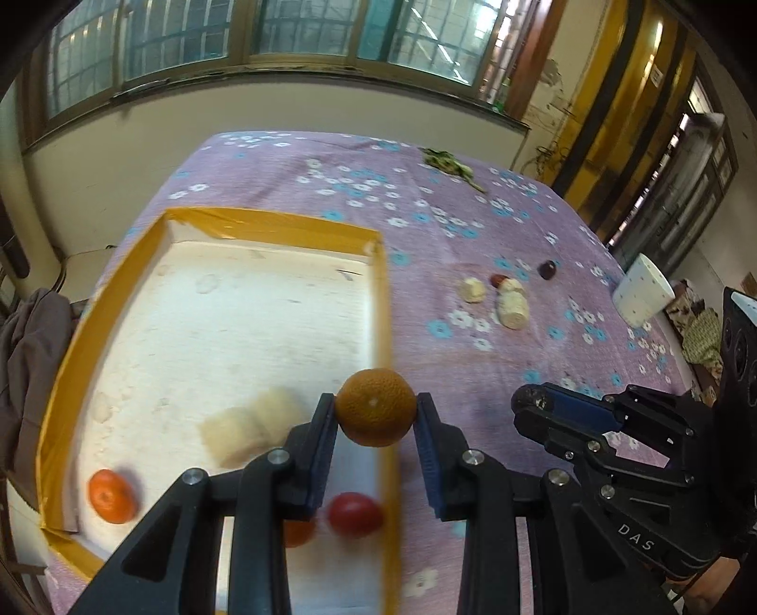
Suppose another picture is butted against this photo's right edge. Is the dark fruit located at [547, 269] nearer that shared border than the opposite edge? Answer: yes
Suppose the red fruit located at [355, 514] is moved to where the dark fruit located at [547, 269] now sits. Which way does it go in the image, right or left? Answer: right
